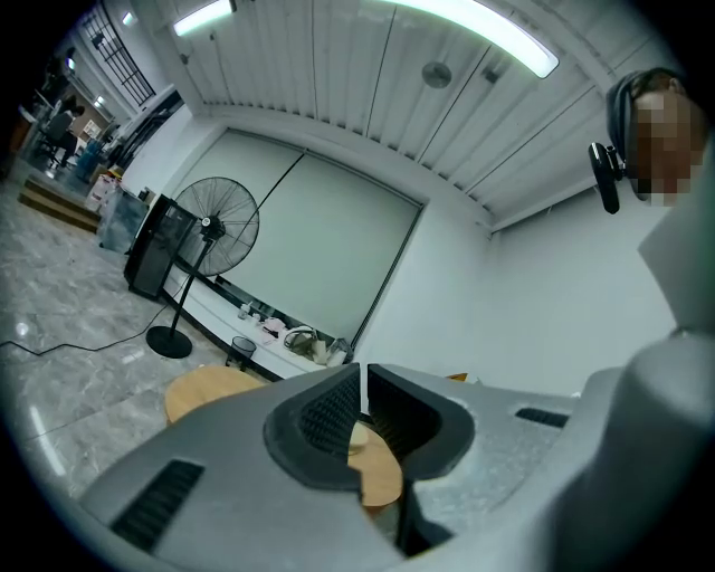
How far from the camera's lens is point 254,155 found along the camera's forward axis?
1768mm

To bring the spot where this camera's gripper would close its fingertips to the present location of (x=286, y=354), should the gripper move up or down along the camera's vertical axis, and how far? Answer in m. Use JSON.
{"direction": "down", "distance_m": 0.612}

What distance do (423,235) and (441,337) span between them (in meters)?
1.127

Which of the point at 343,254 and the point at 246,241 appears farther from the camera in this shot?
the point at 343,254

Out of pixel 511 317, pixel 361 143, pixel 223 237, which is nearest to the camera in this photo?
pixel 223 237

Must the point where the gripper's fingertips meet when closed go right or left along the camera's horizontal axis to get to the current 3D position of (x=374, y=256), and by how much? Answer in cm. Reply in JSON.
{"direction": "right", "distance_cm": 16.1}

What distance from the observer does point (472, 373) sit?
1396 millimetres

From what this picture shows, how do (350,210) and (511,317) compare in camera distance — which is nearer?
(511,317)

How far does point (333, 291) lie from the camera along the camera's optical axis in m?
1.774

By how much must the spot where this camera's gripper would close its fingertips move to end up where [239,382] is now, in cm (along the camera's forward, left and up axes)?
(50.5, 56.4, -41.0)

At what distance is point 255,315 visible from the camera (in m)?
1.471

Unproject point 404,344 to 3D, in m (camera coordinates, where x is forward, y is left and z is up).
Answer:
(1.579, -0.446, -0.613)

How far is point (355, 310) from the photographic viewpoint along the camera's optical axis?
5.914 ft

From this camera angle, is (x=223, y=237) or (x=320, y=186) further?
(x=320, y=186)

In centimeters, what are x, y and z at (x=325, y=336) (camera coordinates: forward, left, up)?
(171.6, 36.1, -57.4)

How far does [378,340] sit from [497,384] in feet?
3.832

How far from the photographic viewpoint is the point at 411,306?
1.631m

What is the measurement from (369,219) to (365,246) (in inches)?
13.18

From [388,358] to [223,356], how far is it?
161.0 cm

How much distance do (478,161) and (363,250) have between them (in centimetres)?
159.9

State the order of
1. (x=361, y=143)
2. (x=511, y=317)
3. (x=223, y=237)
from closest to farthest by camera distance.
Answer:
(x=223, y=237), (x=511, y=317), (x=361, y=143)

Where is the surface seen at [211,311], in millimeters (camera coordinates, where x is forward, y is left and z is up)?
(1351, 1476, -284)

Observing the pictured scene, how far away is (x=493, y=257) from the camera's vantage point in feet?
5.813

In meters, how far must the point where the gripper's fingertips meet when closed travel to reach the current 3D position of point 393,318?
1.546

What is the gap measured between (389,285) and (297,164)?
1904 millimetres

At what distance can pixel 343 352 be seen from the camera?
1.473m

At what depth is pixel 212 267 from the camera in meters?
1.012
